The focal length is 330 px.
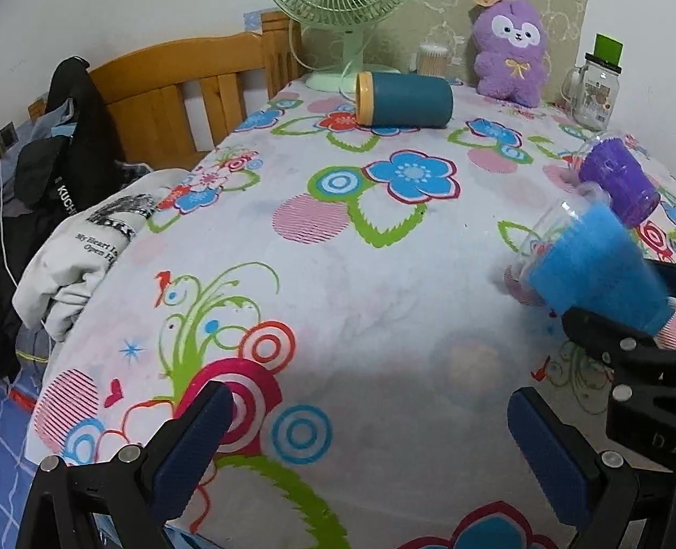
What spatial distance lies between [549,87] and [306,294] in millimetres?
682

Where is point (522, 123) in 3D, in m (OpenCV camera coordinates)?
(0.262, -0.224, 0.391)

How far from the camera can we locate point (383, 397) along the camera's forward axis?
0.472 feet

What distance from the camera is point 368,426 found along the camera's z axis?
0.134 metres

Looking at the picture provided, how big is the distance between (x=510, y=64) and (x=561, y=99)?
195mm

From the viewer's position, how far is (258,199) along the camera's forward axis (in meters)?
0.259

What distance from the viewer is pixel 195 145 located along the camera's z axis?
0.758m

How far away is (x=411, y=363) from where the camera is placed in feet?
0.509

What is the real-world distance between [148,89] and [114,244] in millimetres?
514

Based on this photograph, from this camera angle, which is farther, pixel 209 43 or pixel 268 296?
pixel 209 43

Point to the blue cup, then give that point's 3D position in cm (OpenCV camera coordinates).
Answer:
(596, 274), at (12.2, -0.1, 12.2)

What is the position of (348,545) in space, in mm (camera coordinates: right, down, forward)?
(1, 105, 97)

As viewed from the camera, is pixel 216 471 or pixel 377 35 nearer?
pixel 216 471

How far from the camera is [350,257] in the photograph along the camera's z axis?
20.8 centimetres

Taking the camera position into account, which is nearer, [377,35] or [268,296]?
[268,296]

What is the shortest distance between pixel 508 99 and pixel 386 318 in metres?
0.540

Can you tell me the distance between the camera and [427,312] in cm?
17.6

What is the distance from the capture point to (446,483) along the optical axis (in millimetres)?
113
